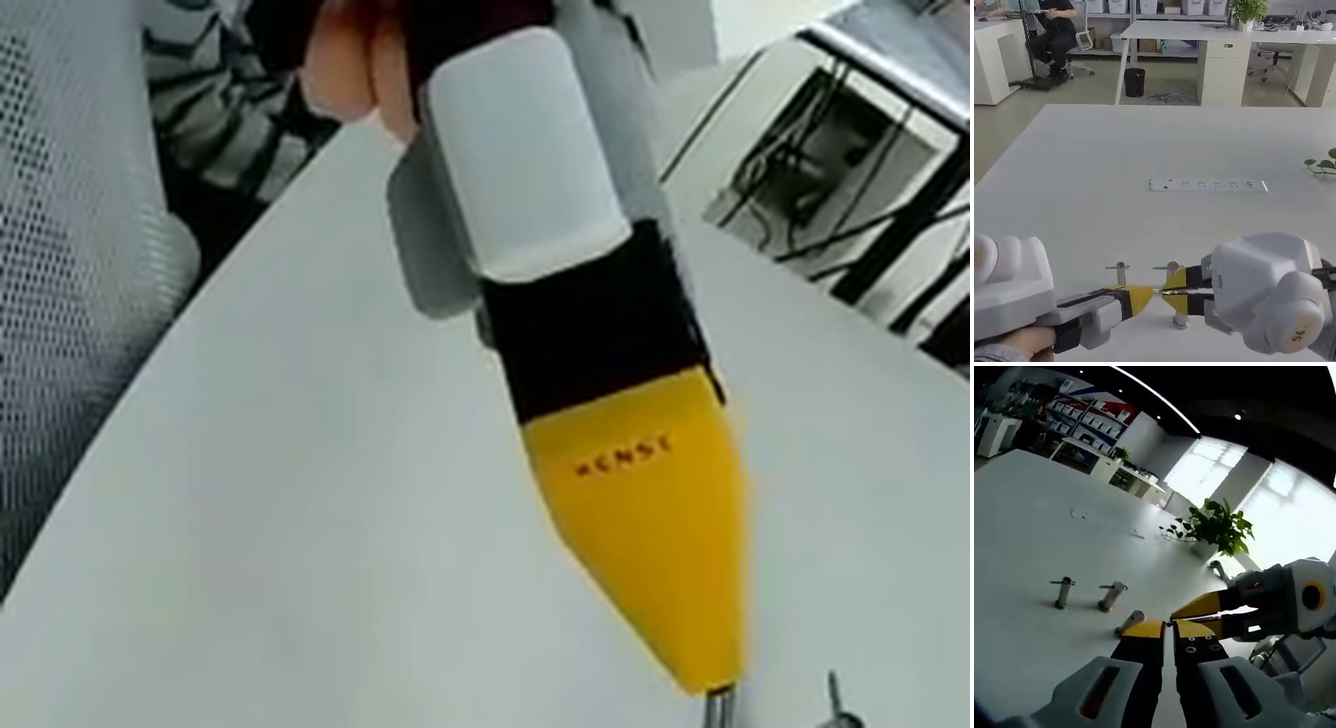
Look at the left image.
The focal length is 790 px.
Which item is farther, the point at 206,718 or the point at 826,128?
the point at 826,128

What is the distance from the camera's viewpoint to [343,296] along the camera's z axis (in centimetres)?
35.7

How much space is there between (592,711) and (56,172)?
27.1cm

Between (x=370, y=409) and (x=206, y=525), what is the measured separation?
0.286 feet

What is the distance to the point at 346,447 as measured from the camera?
30.2 cm

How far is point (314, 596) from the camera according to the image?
0.254 meters

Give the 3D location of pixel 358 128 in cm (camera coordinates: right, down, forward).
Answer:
(-8.0, -14.1, 45.5)

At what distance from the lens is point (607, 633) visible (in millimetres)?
286

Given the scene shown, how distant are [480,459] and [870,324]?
389mm

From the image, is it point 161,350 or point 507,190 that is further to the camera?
point 161,350

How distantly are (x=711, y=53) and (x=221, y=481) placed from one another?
0.690ft

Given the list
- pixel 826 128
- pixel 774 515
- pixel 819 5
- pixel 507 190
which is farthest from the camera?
pixel 826 128

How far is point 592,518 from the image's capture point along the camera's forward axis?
87mm

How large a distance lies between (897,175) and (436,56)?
7.129 ft

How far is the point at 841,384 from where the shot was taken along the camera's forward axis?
481mm

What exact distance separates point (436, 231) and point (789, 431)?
0.359 meters

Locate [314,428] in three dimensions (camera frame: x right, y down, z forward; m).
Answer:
(-0.067, 0.024, 0.302)

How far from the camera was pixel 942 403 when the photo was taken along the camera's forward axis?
529 mm

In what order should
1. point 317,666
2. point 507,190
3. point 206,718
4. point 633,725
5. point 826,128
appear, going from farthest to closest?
point 826,128 → point 633,725 → point 317,666 → point 206,718 → point 507,190

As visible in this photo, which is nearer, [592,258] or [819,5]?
[592,258]

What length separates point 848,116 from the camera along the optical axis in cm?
239.7

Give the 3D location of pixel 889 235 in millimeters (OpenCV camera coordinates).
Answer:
(443, -154, 788)

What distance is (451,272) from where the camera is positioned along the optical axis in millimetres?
112
